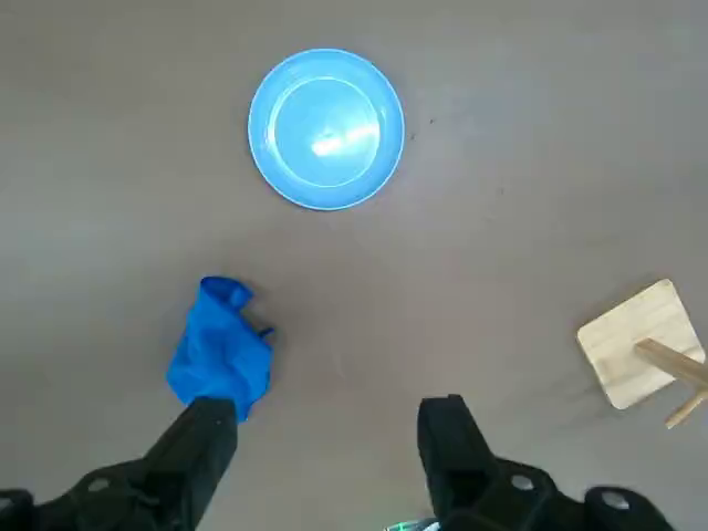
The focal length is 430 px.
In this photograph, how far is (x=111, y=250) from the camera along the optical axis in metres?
0.58

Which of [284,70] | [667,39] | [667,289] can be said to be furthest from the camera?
[667,289]

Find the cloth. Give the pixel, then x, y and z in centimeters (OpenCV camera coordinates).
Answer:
(220,352), at (-18.4, 11.1, 57.5)

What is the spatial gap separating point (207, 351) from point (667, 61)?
0.73 metres

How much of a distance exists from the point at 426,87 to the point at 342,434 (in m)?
0.51

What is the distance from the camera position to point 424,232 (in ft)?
1.97

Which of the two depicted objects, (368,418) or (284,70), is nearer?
(284,70)

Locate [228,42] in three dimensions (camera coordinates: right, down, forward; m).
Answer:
(-0.163, -0.288, 0.536)

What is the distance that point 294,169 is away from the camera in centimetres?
56.6

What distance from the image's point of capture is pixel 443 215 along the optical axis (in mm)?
597

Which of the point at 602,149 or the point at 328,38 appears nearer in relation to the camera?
the point at 328,38

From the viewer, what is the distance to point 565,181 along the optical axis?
0.60 m

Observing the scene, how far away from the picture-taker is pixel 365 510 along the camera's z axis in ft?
2.25

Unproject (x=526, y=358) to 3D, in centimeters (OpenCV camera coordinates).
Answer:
(25.7, 13.5, 64.9)

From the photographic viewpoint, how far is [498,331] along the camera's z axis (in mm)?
637

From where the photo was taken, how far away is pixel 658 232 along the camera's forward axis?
24.49 inches

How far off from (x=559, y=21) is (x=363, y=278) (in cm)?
42.6

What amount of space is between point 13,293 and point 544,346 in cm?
76.4

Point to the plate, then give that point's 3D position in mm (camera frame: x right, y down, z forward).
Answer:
(326,128), at (-40, -185, 558)
